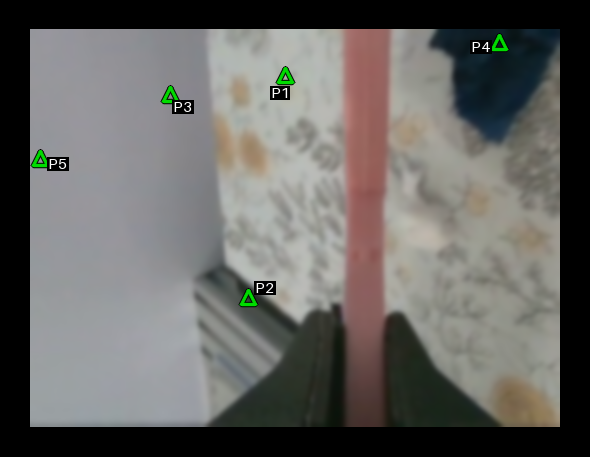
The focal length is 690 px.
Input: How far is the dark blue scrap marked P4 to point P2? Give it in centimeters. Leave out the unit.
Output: 34.4
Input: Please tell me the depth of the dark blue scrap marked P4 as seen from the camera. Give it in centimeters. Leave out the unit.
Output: 23.6
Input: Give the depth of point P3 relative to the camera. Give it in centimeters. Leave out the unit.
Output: 48.5
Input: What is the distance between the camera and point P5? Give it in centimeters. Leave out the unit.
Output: 45.2
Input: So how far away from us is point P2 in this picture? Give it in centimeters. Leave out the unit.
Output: 54.1
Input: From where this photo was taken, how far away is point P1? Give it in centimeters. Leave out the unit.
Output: 37.4
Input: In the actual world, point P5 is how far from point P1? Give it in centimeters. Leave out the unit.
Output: 17.6
